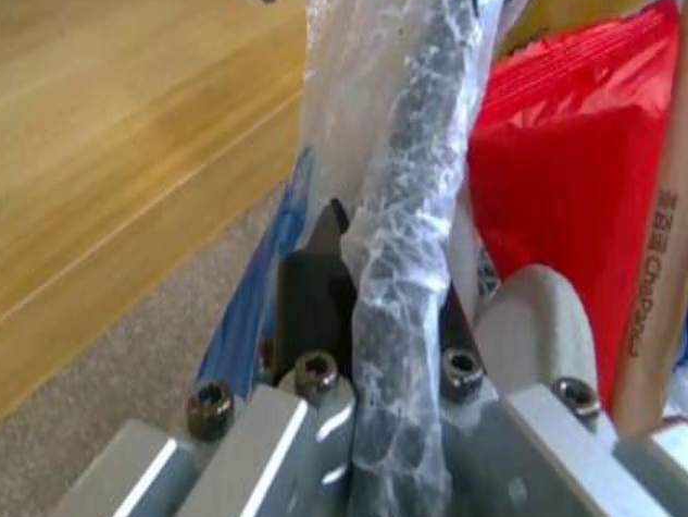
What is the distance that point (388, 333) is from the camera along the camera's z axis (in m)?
0.103

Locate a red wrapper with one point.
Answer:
(578, 175)

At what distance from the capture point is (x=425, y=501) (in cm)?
9.5

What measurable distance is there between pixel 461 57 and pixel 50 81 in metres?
0.369

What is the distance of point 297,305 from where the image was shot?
112 millimetres

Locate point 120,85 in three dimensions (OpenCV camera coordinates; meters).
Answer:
(-0.175, -0.101, 0.399)

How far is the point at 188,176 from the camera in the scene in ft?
1.261

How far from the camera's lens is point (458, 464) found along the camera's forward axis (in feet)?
0.325

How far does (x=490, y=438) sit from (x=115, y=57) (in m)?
0.406

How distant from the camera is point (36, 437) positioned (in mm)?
360

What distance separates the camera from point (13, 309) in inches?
12.00

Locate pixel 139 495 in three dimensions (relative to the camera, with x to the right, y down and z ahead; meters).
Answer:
(-0.030, 0.026, 0.075)

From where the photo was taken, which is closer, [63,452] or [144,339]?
[63,452]

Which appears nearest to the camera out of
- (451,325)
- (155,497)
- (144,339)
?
(155,497)

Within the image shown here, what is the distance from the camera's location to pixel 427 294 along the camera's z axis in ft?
0.351

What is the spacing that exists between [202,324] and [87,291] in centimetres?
9.9

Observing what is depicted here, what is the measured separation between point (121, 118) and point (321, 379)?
0.344m
